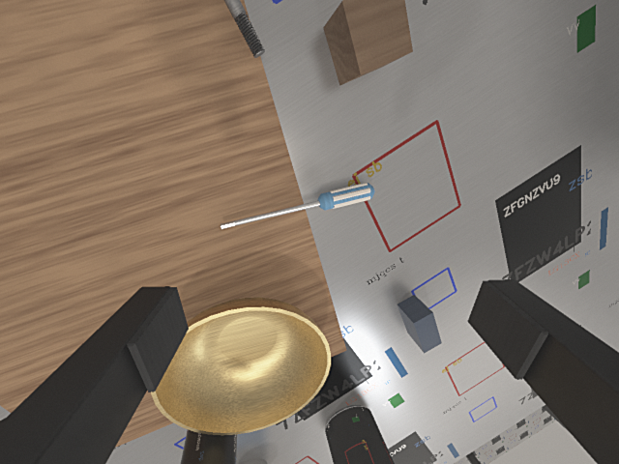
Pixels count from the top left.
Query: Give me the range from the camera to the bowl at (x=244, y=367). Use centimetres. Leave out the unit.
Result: 23.5
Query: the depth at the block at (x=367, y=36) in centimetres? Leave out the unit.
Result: 13.1
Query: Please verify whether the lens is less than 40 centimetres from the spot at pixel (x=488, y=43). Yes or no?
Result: Yes.
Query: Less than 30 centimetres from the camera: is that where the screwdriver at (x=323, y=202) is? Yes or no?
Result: Yes.
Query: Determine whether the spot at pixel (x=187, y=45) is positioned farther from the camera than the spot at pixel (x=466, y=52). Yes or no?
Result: No.
